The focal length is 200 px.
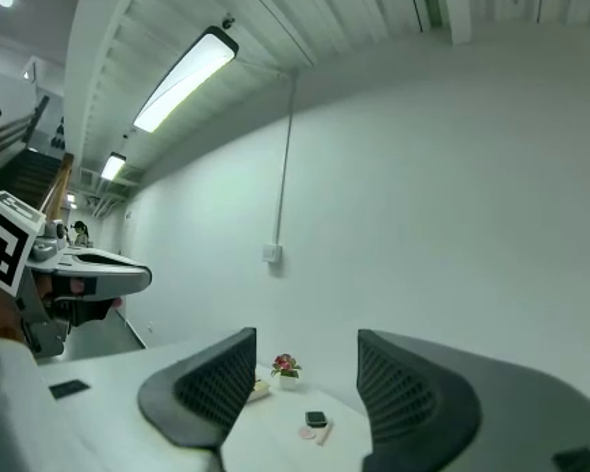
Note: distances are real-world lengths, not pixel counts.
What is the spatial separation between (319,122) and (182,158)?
5.847 feet

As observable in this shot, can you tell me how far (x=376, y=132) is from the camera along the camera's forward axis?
84.5cm

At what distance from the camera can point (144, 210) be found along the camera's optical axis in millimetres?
2606

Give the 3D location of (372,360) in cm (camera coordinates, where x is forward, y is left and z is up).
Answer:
(9.2, -3.9, -6.4)

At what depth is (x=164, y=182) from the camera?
7.453 feet

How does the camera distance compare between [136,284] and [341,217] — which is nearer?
[136,284]

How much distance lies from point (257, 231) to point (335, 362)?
0.791 metres

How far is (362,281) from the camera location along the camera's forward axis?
2.580ft

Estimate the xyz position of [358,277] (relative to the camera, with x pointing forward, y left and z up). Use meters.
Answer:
(0.798, -0.257, -0.169)

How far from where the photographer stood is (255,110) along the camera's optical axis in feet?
4.666

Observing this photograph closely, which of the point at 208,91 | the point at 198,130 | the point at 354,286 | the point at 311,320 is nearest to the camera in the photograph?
the point at 354,286

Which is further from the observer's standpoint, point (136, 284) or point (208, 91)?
point (208, 91)

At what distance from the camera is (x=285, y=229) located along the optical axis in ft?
3.457

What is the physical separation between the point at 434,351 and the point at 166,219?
96.54 inches

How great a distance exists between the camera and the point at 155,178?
2591mm

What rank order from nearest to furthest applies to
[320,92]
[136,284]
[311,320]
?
[136,284]
[311,320]
[320,92]

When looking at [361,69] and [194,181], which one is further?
[194,181]

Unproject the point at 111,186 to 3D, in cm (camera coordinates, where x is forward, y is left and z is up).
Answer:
(340.2, 385.4, 100.6)

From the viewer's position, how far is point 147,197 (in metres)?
2.661

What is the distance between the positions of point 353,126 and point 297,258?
713mm

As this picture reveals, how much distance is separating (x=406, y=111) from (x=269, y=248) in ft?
3.080

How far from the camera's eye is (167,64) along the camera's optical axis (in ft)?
3.758

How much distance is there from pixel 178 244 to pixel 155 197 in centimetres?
117.8
